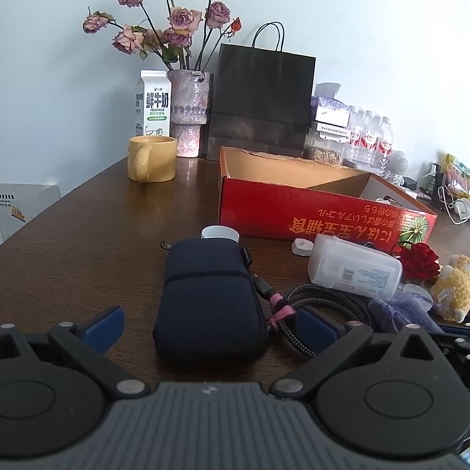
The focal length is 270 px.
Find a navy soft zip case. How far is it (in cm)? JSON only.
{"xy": [208, 300], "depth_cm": 18.0}
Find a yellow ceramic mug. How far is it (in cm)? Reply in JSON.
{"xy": [151, 158], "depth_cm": 45.7}
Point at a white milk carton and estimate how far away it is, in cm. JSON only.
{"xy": [154, 105], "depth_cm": 58.7}
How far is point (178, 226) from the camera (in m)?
0.339
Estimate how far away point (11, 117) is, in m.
0.761
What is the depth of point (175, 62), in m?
0.574
